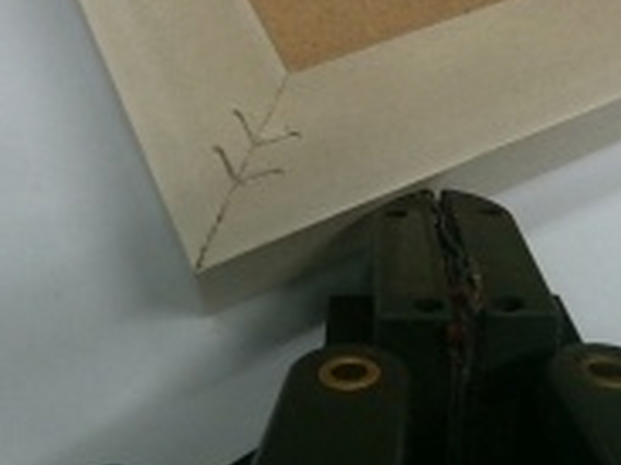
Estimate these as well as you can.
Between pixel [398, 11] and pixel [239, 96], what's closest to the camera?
pixel [239, 96]
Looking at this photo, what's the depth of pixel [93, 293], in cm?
14.3 cm
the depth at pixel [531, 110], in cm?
12.8 cm
